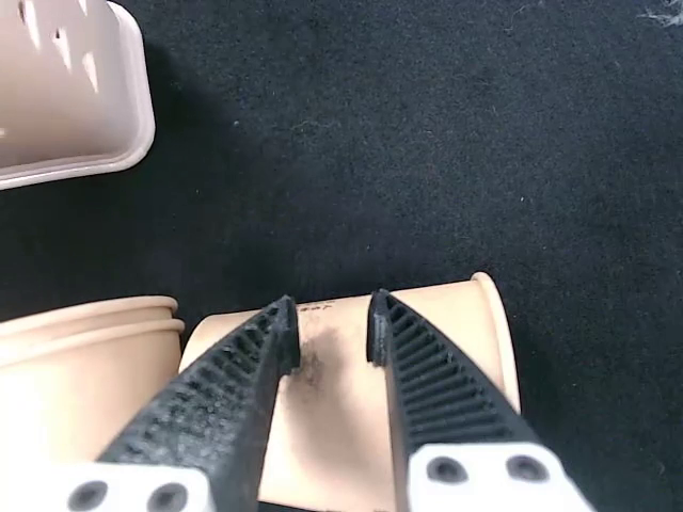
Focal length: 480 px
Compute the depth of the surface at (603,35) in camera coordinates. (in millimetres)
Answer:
about 233 millimetres
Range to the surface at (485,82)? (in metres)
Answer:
about 0.230 metres
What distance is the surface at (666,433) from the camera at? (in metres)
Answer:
about 0.184 metres
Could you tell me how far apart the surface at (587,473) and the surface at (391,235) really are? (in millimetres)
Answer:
about 120 millimetres
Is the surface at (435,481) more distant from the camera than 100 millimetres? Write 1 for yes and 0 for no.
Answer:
0
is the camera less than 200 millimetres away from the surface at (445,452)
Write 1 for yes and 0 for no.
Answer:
1
